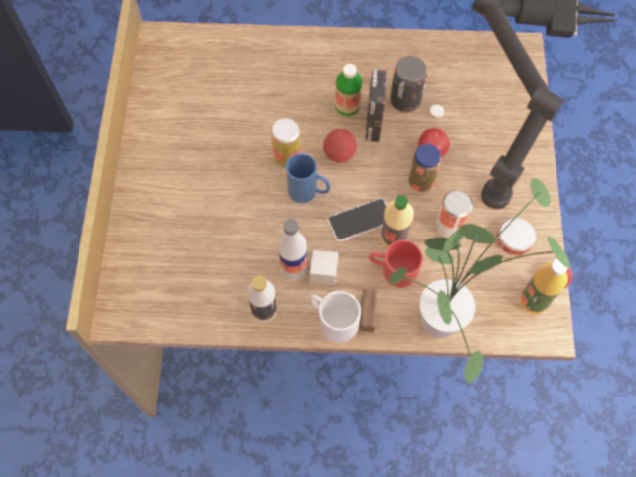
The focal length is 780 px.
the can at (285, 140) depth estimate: 1.80 m
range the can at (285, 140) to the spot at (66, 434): 1.24 m
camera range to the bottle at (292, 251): 1.65 m
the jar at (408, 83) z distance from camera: 1.86 m
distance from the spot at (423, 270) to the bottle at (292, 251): 0.33 m
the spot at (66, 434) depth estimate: 2.40 m
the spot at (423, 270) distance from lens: 1.79 m
